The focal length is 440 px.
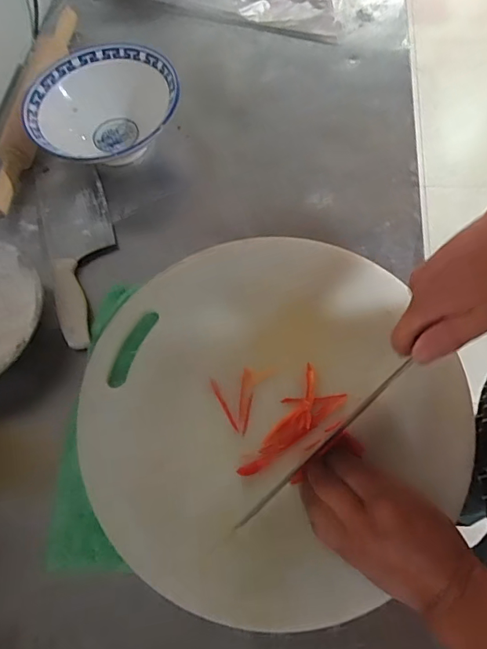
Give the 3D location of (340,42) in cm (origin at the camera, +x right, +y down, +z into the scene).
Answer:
(14.6, -42.5, 66.0)

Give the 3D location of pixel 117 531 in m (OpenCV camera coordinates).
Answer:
(-0.110, 0.181, 0.384)

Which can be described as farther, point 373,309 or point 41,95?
point 41,95

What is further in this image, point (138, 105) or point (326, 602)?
point (138, 105)

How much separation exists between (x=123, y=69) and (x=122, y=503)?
54.0cm

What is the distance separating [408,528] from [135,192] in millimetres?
482

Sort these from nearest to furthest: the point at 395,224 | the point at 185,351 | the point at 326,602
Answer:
the point at 326,602
the point at 185,351
the point at 395,224

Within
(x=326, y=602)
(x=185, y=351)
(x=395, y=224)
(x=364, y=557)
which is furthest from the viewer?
(x=395, y=224)

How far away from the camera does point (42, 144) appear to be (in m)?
0.529

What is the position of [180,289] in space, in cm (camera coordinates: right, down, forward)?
(-6.9, -3.8, 47.6)

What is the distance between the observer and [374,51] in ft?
2.114

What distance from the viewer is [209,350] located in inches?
17.83

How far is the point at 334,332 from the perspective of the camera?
44.8cm

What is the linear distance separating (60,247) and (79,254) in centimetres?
2.5

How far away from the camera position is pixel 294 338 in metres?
0.452

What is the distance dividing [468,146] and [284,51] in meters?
1.347

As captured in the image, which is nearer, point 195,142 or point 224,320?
point 224,320

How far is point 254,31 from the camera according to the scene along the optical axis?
66.8 centimetres

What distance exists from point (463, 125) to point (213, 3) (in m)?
1.368

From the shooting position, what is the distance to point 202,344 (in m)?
0.455

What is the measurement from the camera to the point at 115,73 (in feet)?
1.926

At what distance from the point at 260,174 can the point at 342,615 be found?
0.489 metres

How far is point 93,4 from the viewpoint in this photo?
0.734 meters
